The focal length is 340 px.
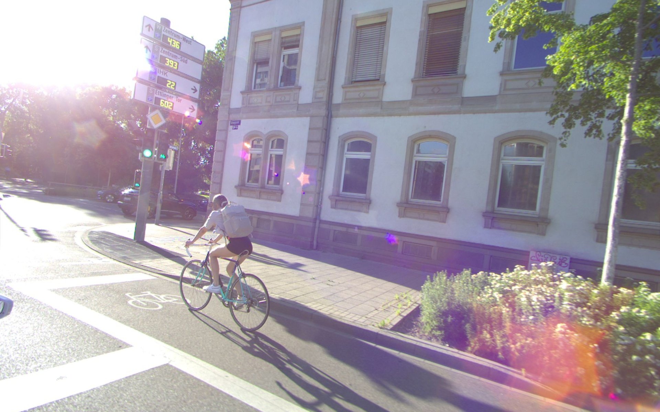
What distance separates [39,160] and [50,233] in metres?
59.0

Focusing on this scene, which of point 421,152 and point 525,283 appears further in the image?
point 421,152

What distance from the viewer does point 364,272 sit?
27.8 feet

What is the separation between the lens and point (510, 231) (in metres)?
8.77

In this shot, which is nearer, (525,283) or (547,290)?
(547,290)

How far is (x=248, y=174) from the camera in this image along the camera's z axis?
1350cm

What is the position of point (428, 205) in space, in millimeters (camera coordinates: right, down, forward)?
(2866, -284, 9996)

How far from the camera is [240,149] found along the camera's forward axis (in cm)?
1353

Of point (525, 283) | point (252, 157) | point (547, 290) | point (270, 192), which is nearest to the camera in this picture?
point (547, 290)

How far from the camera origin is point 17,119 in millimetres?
47477

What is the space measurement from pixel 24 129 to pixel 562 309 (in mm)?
68259

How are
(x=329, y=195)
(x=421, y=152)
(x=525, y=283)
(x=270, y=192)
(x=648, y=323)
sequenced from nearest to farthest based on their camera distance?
1. (x=648, y=323)
2. (x=525, y=283)
3. (x=421, y=152)
4. (x=329, y=195)
5. (x=270, y=192)

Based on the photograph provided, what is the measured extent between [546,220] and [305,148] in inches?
297

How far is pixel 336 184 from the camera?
37.4 feet

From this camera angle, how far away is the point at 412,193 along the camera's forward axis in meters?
10.3

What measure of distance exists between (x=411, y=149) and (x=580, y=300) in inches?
271

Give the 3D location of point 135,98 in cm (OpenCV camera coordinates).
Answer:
(-522, -299, 904)

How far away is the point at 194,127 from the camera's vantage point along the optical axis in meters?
28.0

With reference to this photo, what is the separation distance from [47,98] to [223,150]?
179ft

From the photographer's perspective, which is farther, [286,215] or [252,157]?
[252,157]

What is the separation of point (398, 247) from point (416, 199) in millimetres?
1495

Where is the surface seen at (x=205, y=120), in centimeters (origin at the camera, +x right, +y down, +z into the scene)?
(-1077, -778, 2898)

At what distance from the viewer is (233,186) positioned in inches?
538
